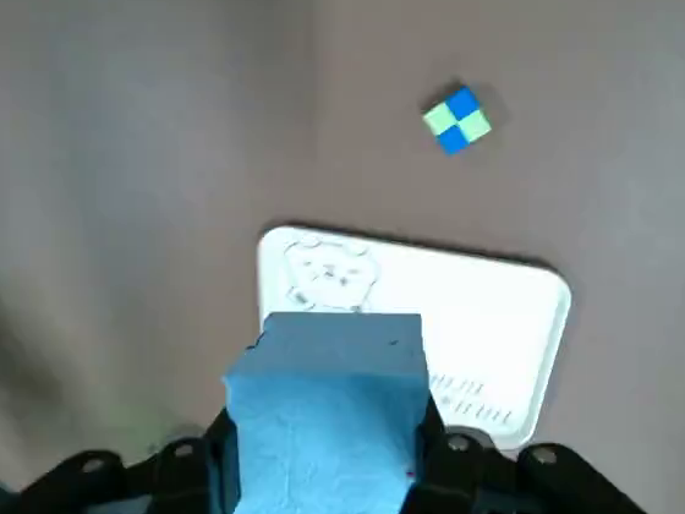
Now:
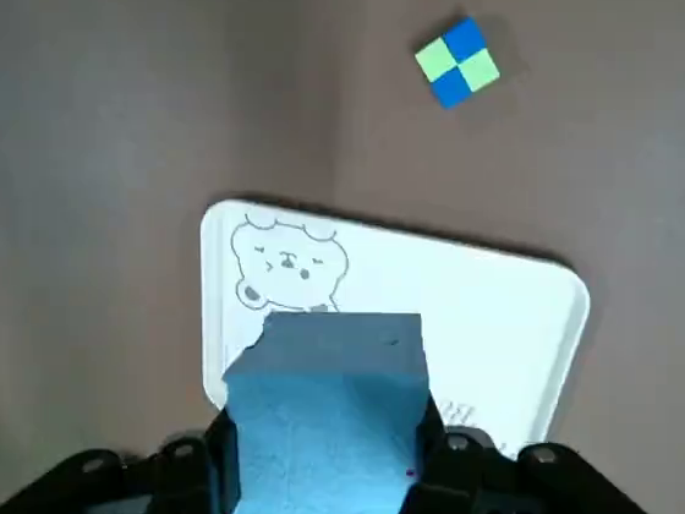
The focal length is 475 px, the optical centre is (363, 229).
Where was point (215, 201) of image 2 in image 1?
[271, 227]
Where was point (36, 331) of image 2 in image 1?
[124, 332]
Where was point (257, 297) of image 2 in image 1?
[306, 301]
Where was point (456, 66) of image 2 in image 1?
[457, 123]
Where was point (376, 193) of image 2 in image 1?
[398, 218]
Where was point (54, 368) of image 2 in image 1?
[139, 362]
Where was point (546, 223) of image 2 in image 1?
[534, 238]
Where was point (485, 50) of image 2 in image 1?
[479, 111]
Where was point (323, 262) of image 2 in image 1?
[358, 272]
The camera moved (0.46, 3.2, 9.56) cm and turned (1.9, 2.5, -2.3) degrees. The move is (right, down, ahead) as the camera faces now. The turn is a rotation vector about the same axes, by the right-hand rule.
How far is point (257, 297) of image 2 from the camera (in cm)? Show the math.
Same point in image 1: (306, 301)
Lens distortion: small
Without the rotation = (306, 301) rotated by (-1.9, -2.5, 2.3) degrees = (281, 315)
Shift in x = 281 − 257 = 24 px
Pixels from centre = 281 − 363 = -82 px
Depth = (focal length × move right − pixels from centre × move ahead) / shift = (475 × 0.46 − (-82) × 9.56) / 24 = (218.5 − (-783.92)) / 24 = 1002.42 / 24 = 41.8 cm
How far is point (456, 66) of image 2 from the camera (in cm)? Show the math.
Same point in image 1: (457, 123)
Lens distortion: small
Without the rotation = (457, 123) rotated by (-1.9, -2.5, 2.3) degrees = (439, 144)
Shift in y = 144 − 66 = 78 px
Pixels from centre = 144 − 229 = -85 px
Depth = (focal length × move down − pixels from centre × move ahead) / shift = (475 × 3.2 − (-85) × 9.56) / 78 = (1520 − (-812.6)) / 78 = 2332.6 / 78 = 29.9 cm
